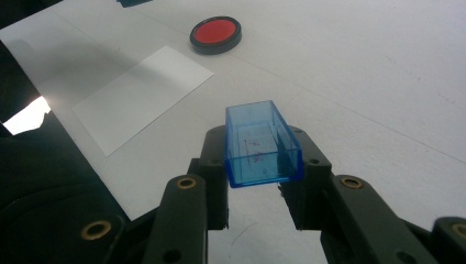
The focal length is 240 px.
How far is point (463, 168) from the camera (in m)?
0.171
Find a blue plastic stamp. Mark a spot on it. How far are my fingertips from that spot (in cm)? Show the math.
Where the fingertips would meet: at (251, 149), depth ≈ 11.2 cm
Blue plastic stamp: at (263, 150), depth ≈ 8.3 cm
Forward = object depth - fingertip depth = 8.3 - 11.2 = -2.9 cm
Right of the fingertips ≈ 0.2 cm
Down from the fingertips ≈ -0.2 cm
Straight-line distance = sqrt(forward^2 + right^2 + down^2) = sqrt((-2.9)^2 + 0.2^2 + (-0.2)^2) = 2.9 cm
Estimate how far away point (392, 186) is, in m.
0.173
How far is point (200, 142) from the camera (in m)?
0.227
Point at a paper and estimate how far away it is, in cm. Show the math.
Position in the image: (115, 112)
Edges: (89, 132), (187, 57)
Size in pixels = sqrt((187 - 89)^2 + (132 - 57)^2) = 123 px
Physical size ≈ 14.6 cm
Depth = focal length * physical size / size in pixels = 240 * 14.6 / 123 = 28.5 cm
